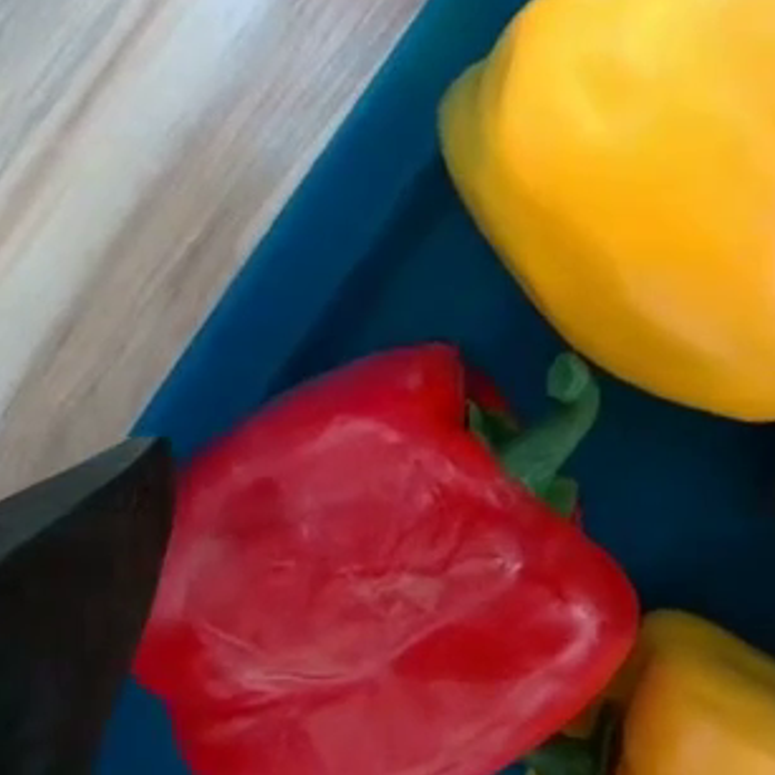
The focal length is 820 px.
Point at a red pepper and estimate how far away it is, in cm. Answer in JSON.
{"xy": [372, 579], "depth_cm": 12.2}
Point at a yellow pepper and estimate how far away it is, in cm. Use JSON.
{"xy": [761, 137], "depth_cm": 10.7}
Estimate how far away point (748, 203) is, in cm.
10.9
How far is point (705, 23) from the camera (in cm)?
10.5
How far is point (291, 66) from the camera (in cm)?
17.9
